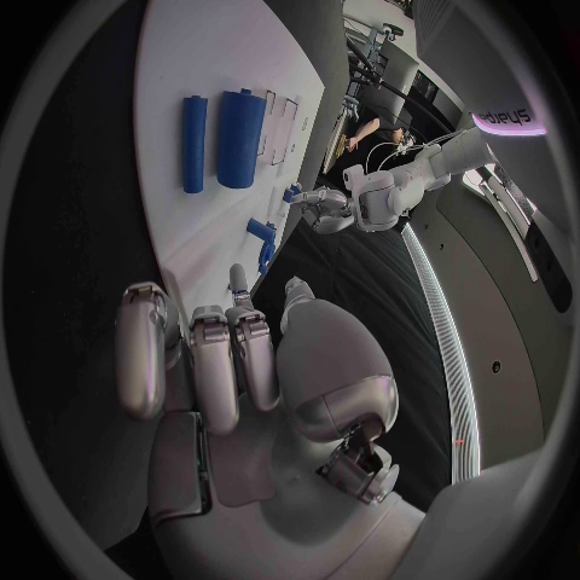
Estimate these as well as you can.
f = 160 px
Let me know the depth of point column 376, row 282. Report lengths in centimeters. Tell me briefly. Seen from the camera, point column 376, row 282 lies at a depth of 145.7 centimeters.
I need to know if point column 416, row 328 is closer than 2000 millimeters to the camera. yes
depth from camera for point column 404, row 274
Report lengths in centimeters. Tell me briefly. The depth of point column 404, row 274 is 177.1 centimeters.
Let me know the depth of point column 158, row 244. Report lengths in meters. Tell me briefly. Point column 158, row 244 is at a depth of 0.095 meters.
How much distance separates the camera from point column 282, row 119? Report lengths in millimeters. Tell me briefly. The z-distance from the camera to point column 282, row 119 is 144 millimeters.
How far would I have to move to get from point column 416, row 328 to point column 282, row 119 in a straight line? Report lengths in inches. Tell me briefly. The 3D distance between point column 416, row 328 and point column 282, row 119 comes to 69.8 inches.
